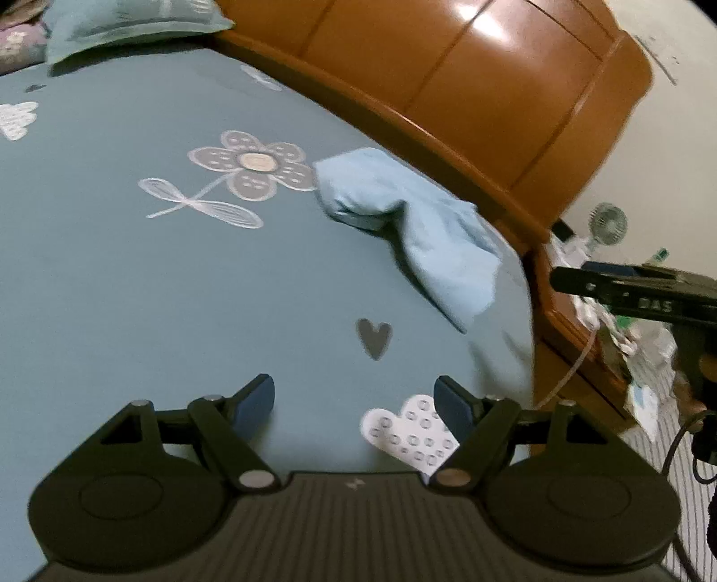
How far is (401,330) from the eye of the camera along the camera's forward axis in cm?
32.6

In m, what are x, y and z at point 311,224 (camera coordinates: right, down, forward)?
(-0.046, -0.083, 0.355)

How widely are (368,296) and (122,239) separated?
236 mm

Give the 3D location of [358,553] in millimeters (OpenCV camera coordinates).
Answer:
(1, 38, 40)

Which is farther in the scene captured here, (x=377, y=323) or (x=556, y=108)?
(x=556, y=108)

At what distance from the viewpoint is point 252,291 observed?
26.4cm

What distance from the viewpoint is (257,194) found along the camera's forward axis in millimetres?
343

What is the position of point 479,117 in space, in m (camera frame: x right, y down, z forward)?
(0.247, -0.362, 0.549)

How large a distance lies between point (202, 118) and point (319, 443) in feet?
1.436

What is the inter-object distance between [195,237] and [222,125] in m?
0.237

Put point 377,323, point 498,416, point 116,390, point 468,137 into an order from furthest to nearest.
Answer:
point 468,137, point 377,323, point 116,390, point 498,416

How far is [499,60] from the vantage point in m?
0.476

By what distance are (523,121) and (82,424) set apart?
76.3 centimetres

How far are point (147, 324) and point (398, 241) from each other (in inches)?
12.41

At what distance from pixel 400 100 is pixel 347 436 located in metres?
0.610

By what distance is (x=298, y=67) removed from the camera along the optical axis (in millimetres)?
559

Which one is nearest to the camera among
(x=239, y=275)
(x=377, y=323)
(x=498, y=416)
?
(x=498, y=416)

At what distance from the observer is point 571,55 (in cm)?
42.0

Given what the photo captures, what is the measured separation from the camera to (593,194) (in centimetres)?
71.8

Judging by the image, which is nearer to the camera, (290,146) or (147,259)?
(147,259)

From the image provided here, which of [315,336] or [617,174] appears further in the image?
[617,174]

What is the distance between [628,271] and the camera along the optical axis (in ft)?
0.603

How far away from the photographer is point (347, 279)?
0.331 meters
